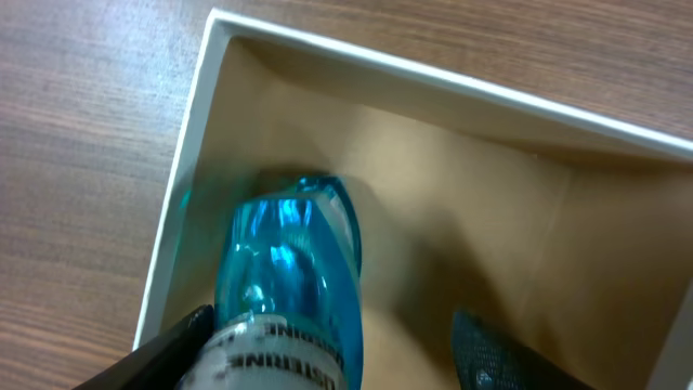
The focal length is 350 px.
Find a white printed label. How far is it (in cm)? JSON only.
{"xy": [261, 355], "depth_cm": 6.8}
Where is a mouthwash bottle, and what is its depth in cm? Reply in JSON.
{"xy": [285, 345], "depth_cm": 7.2}
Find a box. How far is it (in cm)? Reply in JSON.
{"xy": [523, 195], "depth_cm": 21.2}
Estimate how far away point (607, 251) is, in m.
0.164
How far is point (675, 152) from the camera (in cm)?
11.0
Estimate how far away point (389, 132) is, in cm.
21.1
